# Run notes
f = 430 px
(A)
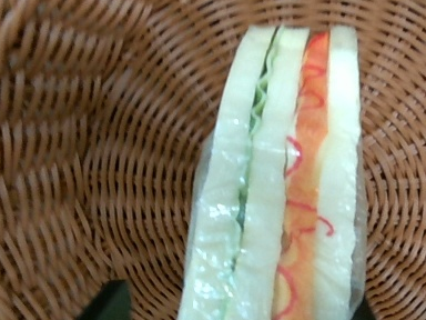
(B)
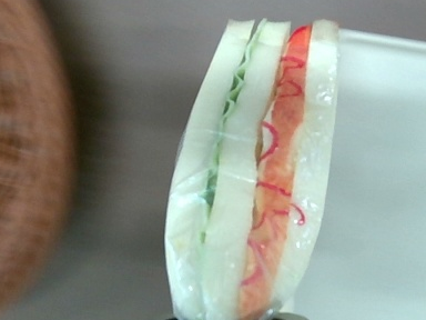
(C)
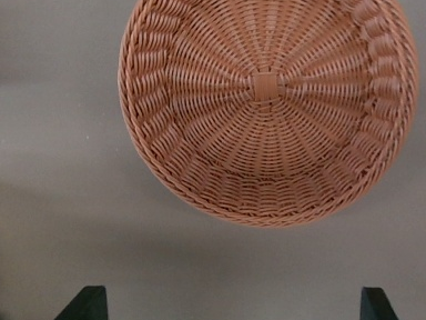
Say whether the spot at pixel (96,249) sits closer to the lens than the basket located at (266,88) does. No.
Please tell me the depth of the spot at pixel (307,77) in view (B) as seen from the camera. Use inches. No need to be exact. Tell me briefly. Somewhere near 6 inches.
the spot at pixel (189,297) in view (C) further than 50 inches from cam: No.
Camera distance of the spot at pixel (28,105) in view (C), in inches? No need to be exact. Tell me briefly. Depth: 21 inches.
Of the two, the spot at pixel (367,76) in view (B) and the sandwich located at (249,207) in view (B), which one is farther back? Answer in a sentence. That's the spot at pixel (367,76) in view (B).
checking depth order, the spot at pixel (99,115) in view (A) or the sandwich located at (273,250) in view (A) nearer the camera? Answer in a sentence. Pretty sure it's the sandwich located at (273,250) in view (A).
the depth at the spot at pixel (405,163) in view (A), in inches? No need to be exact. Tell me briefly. Estimated at 8 inches.
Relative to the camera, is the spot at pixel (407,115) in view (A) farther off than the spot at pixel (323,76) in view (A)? Yes.
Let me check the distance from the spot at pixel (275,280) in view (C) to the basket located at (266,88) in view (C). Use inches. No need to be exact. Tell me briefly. 10 inches or so.
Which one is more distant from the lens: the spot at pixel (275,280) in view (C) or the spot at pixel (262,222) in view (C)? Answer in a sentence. The spot at pixel (275,280) in view (C) is the farther one.
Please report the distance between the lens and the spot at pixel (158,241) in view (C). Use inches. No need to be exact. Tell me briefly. Maybe 22 inches.
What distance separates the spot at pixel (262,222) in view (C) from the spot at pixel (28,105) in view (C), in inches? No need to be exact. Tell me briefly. roughly 12 inches
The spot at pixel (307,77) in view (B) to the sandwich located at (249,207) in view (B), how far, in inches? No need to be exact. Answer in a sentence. My estimate is 2 inches.
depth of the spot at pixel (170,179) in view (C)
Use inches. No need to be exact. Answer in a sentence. It's about 18 inches away.
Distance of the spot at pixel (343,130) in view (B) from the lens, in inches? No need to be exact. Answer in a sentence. I'd estimate 10 inches.
